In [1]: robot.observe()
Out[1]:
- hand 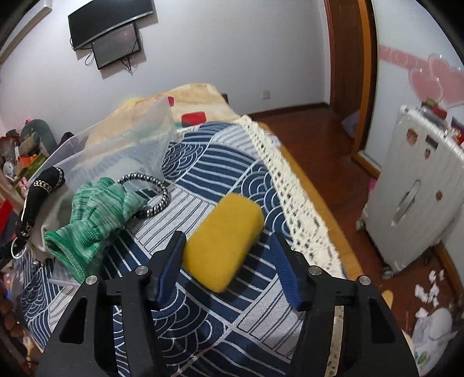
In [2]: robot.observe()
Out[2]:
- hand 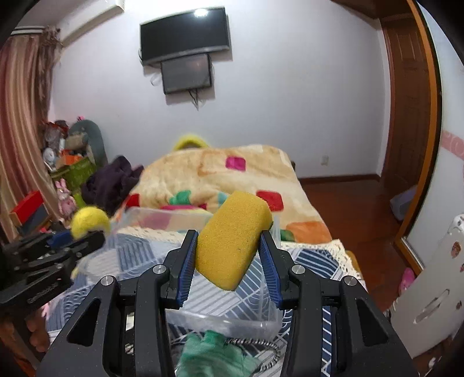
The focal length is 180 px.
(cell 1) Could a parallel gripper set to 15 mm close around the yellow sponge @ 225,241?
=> no
